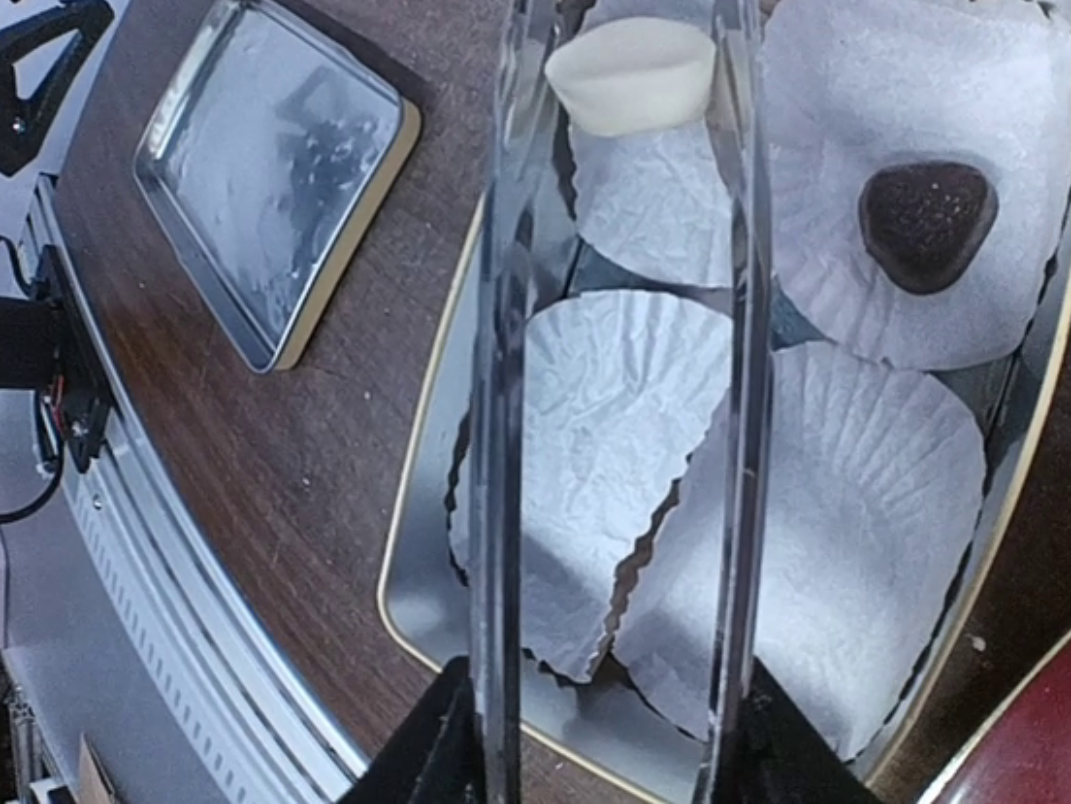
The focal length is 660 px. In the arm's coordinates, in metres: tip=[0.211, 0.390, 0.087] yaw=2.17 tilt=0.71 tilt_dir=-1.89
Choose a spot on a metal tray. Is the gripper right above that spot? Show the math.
Metal tray: at (276, 144)
Going straight down, the gripper lands at: (731, 586)
Error right in the picture ≈ -0.185 m
Error up in the picture ≈ 0.157 m
Picture right, in the arm's axes = (cos(yaw), sin(yaw)) = (cos(2.17), sin(2.17)) = (-0.564, 0.826)
Picture up, in the arm's axes = (-sin(yaw), cos(yaw)) = (-0.826, -0.564)
Move = error right × picture right + error up × picture up = -0.185 × (-0.564, 0.826) + 0.157 × (-0.826, -0.564) = (-0.025, -0.241) m
Target = tip + move = (0.211, 0.390) + (-0.025, -0.241) = (0.186, 0.149) m
Length of the move = √((-0.025)² + (-0.241)²) = 0.242 m
Lined up (within 0.02 m)? 0.242 ≥ 0.02, so no
